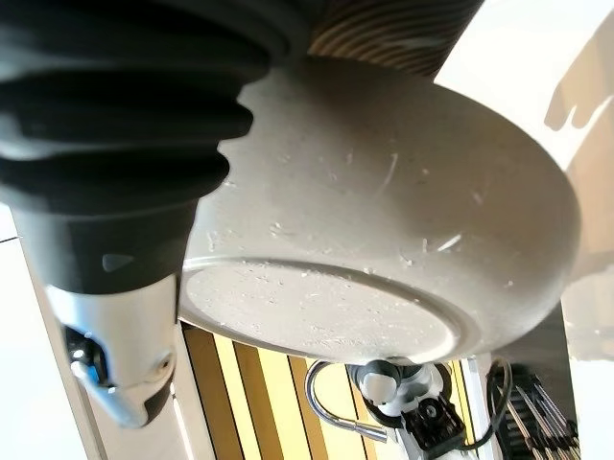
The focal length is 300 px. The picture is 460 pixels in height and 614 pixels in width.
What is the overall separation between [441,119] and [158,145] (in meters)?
0.07

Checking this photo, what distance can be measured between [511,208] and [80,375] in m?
0.14

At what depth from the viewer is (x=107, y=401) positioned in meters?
0.09

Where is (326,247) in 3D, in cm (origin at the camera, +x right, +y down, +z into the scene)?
(1.1, 0.1, 9.9)

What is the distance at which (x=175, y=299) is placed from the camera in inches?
3.28

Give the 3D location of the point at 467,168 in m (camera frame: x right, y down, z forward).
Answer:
(0.049, -0.022, 0.085)

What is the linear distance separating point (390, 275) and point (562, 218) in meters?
0.06

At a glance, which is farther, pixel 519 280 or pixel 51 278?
pixel 519 280

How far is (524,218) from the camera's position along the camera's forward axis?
0.10 metres

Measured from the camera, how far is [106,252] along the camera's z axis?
6.1cm

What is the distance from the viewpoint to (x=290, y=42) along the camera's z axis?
0.185ft

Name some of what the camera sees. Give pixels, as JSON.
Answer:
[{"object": "plate", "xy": [384, 240]}]

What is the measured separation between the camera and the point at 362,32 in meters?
0.08

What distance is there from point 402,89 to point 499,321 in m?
0.10

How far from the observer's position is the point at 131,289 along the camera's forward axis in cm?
7.1

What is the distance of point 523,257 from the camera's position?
10.2 centimetres

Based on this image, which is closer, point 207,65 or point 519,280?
point 207,65

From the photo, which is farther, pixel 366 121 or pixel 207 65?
pixel 366 121
